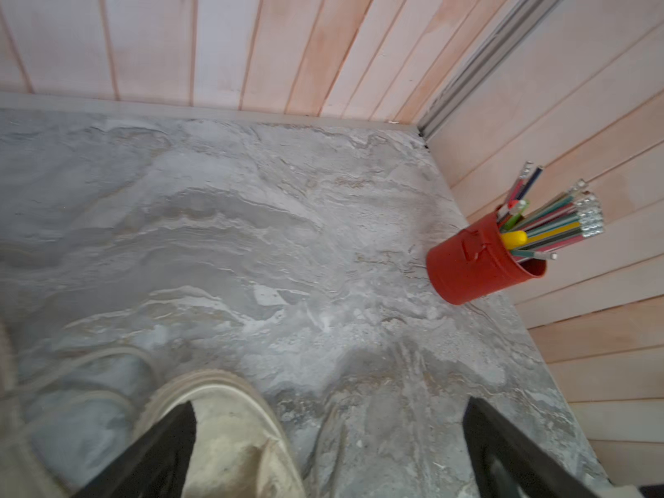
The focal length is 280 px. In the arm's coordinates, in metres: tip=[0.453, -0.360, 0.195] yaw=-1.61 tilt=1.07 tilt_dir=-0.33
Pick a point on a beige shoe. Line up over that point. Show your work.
Beige shoe: pixel (241, 459)
Going straight down, the gripper lands at: (247, 421)
Error right in the image ≈ 0.000 m
Error up in the image ≈ -0.021 m
Image right, in the arm's axes = (cos(yaw), sin(yaw)) = (cos(-1.61), sin(-1.61)) = (-0.039, -0.999)
Image up, in the arm's axes = (-sin(yaw), cos(yaw)) = (0.999, -0.039)
Move = error right × image right + error up × image up = 0.000 × (-0.039, -0.999) + (-0.021) × (0.999, -0.039) = (-0.021, 0.001) m
New position = tip + move = (0.453, -0.360) + (-0.021, 0.001) = (0.432, -0.359) m
Distance to move = √((-0.021)² + 0.001²) = 0.021 m
Lined up already (within 0.02 m)? 0.021 ≥ 0.02, so no
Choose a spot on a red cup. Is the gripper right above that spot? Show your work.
Red cup: pixel (471, 267)
Going straight down, the gripper lands at: (247, 421)
Error right in the image ≈ 0.255 m
Error up in the image ≈ 0.160 m
Image right, in the arm's axes = (cos(yaw), sin(yaw)) = (cos(-1.61), sin(-1.61)) = (-0.039, -0.999)
Image up, in the arm's axes = (-sin(yaw), cos(yaw)) = (0.999, -0.039)
Move = error right × image right + error up × image up = 0.255 × (-0.039, -0.999) + 0.160 × (0.999, -0.039) = (0.150, -0.261) m
New position = tip + move = (0.453, -0.360) + (0.150, -0.261) = (0.603, -0.621) m
Distance to move = √(0.150² + (-0.261)²) = 0.301 m
Lined up (within 0.02 m)? 0.301 ≥ 0.02, so no
